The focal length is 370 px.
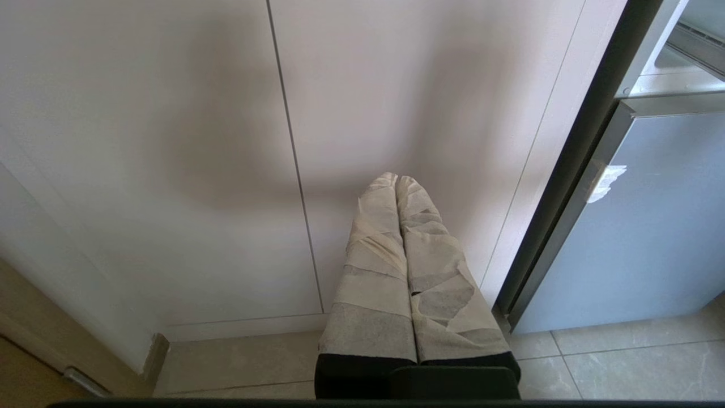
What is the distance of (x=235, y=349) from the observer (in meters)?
0.981

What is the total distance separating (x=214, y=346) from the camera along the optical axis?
985 millimetres

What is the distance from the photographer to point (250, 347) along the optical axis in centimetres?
98.3

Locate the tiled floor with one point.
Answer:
(622, 362)

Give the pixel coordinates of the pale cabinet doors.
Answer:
[227,142]
